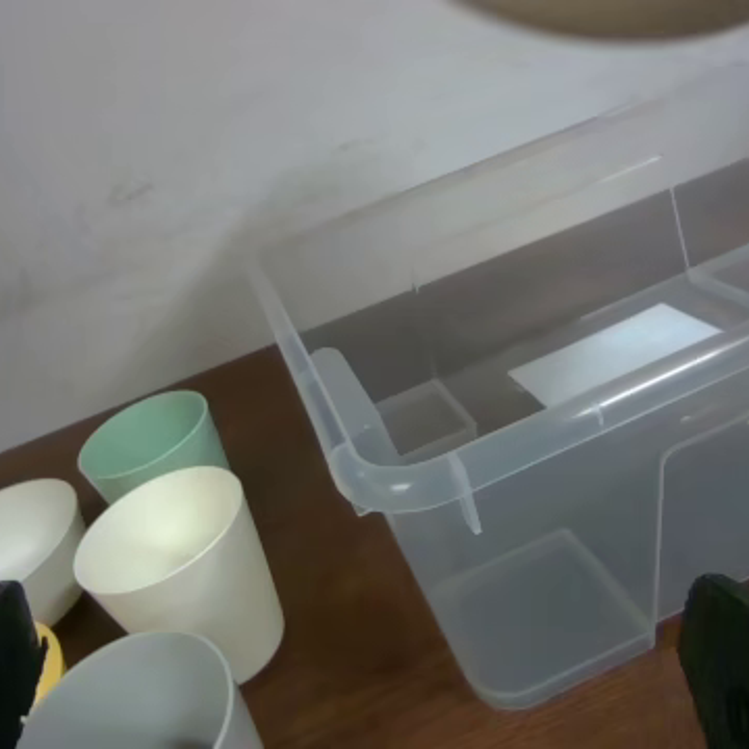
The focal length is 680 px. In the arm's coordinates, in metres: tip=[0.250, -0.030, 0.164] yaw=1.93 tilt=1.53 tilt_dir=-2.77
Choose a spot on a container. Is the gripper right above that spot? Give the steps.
Container: at (681, 446)
Where the gripper would land: below the picture
Offset right in the picture ≈ 0.083 m
Offset up in the picture ≈ 0.110 m
Picture right, in the arm's axes = (cos(yaw), sin(yaw)) = (cos(1.93), sin(1.93)) = (-0.352, 0.936)
Picture up, in the arm's axes = (-sin(yaw), cos(yaw)) = (-0.936, -0.352)
Move = offset right × picture right + offset up × picture up = 0.083 × (-0.352, 0.936) + 0.110 × (-0.936, -0.352) = (-0.132, 0.039) m
Goal = tip + move = (0.250, -0.030) + (-0.132, 0.039) = (0.118, 0.009) m
Length of the move = √((-0.132)² + 0.039²) = 0.138 m
Lined up (within 0.02 m)? 0.138 ≥ 0.02, so no
